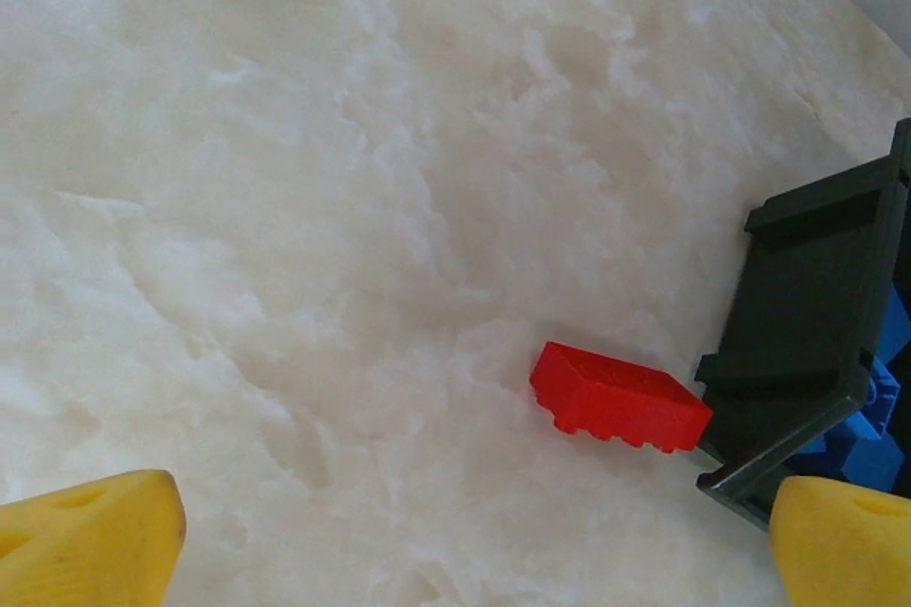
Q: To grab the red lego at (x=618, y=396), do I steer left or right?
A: right
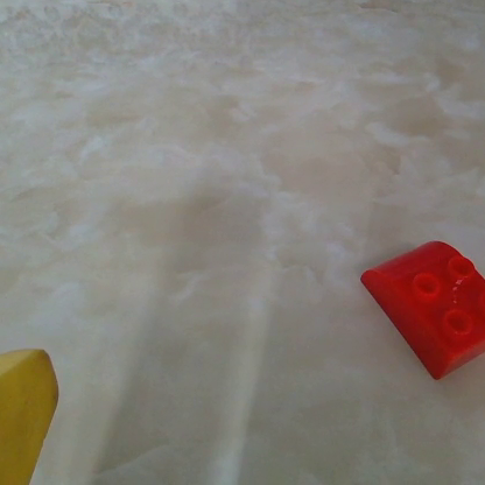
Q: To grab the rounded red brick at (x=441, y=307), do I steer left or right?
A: right
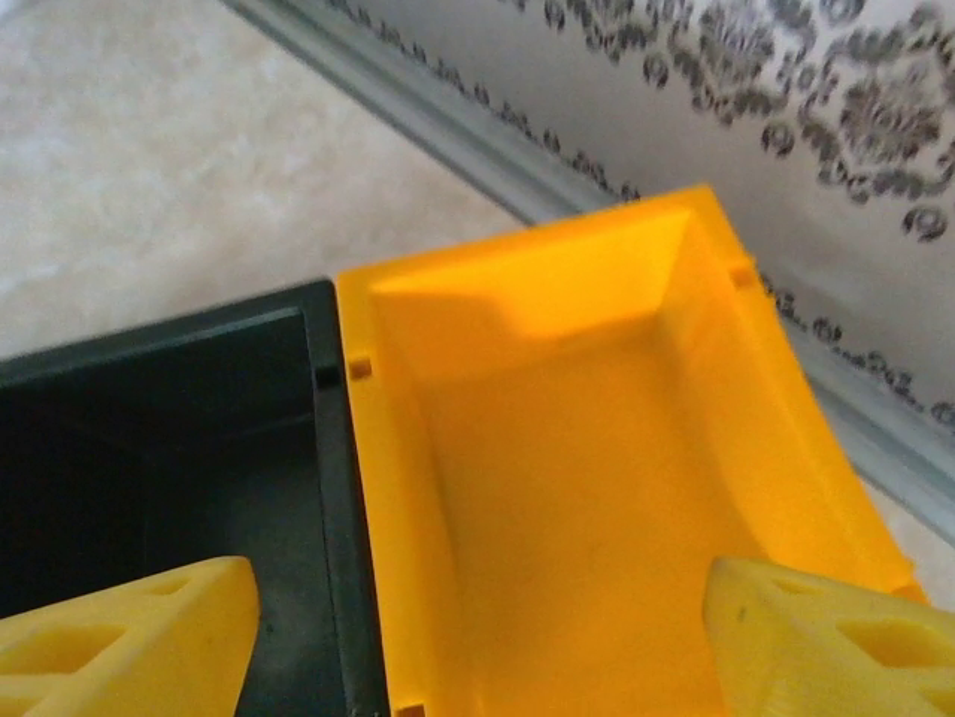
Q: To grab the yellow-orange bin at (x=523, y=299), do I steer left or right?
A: right
